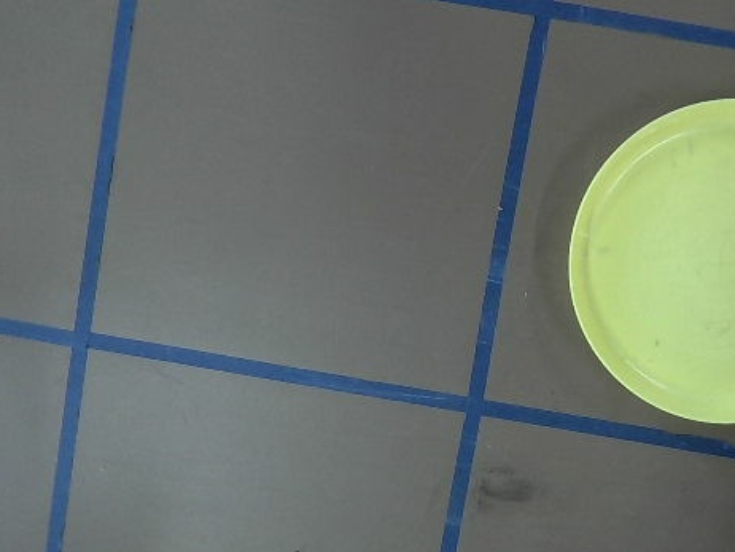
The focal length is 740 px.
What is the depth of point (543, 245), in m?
0.43
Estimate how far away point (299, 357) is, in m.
0.44
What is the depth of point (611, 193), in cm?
42.7
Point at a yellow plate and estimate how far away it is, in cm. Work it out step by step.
Pixel: (729, 261)
Opposite edges: (731, 99), (731, 423)
Span in pixels = 423 − 99 = 324 px
Physical span ≈ 18.5 cm
Depth = focal length × physical span ÷ span in pixels = 740 × 18.5 ÷ 324 = 42.3 cm
